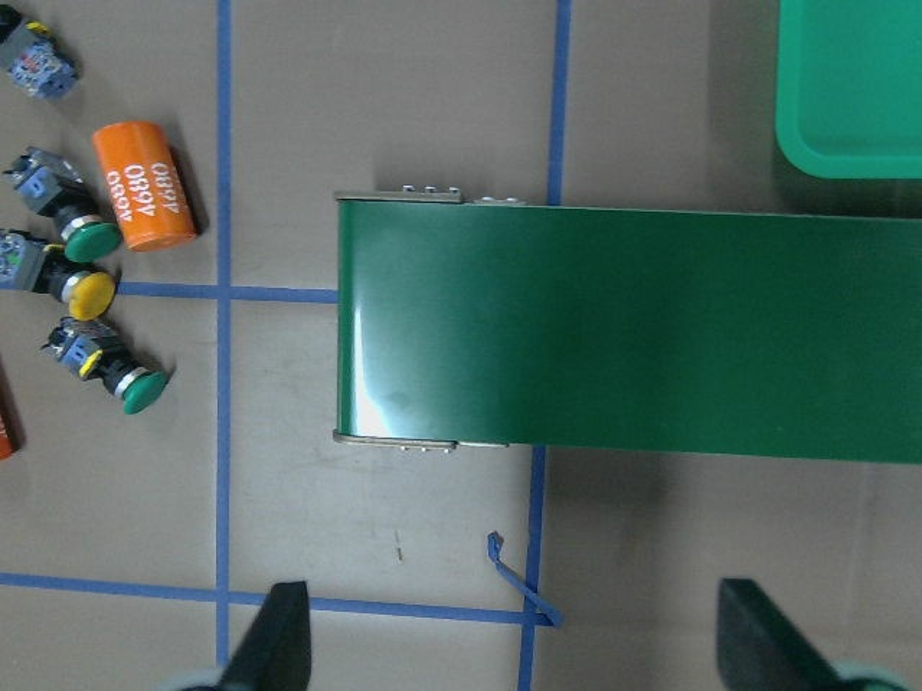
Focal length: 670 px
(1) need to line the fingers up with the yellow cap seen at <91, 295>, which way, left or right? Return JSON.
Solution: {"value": "left"}
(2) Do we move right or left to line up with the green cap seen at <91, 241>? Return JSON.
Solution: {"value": "left"}
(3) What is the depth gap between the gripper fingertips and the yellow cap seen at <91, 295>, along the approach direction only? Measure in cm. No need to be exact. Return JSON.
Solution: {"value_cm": 32}
